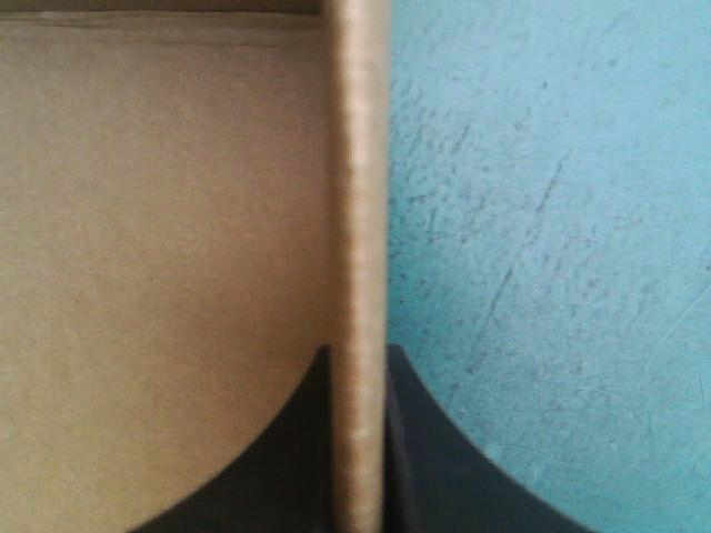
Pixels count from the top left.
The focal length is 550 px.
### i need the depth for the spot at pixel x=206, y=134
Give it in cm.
About 16.6 centimetres.

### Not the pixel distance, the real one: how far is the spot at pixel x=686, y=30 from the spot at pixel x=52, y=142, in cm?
About 27.0 centimetres.

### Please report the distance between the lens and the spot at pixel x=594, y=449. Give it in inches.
About 10.0 inches.

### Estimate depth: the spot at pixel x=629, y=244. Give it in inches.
About 10.1 inches.

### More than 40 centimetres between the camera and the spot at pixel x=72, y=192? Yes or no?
No.

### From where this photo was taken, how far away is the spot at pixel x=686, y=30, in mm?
About 257 millimetres.

